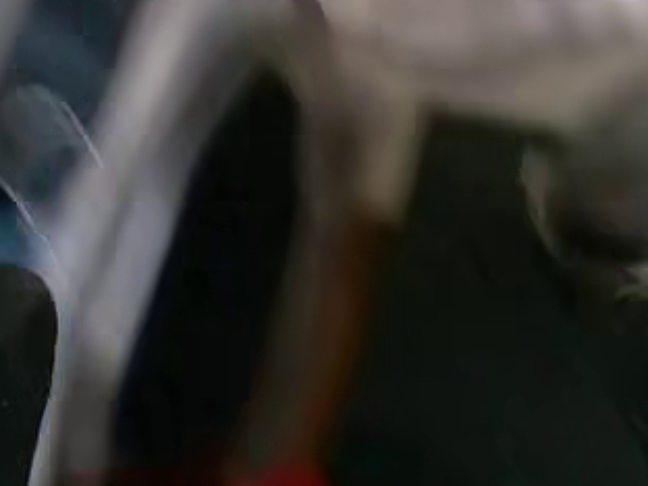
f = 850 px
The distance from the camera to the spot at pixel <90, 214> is 40.9 cm.
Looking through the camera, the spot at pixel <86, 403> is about 42.1 cm away.
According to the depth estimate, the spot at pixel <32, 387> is 8.9 cm from the camera.
